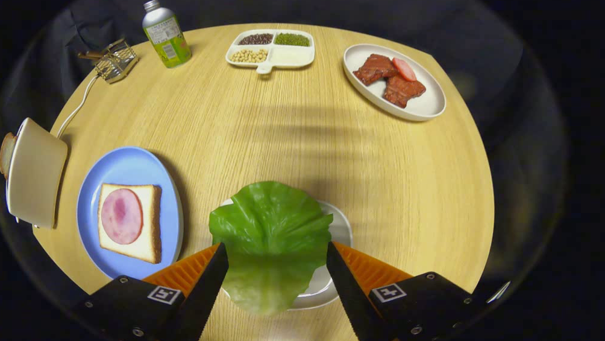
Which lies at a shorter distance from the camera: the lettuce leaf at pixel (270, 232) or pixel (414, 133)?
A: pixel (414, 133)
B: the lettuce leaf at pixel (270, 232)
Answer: B
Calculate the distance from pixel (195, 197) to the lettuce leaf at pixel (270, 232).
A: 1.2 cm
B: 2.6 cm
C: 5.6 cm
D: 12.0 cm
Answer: D
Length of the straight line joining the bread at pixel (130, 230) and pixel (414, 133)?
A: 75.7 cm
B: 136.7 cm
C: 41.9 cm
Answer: C
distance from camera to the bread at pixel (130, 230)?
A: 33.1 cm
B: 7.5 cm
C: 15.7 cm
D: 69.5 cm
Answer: C
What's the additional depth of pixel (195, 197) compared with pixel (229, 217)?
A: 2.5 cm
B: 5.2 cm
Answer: B
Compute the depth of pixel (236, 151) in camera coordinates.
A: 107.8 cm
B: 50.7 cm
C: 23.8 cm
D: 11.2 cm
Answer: C
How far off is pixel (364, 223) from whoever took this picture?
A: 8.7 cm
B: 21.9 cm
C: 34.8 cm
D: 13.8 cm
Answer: B
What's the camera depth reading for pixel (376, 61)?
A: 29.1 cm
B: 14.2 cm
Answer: A
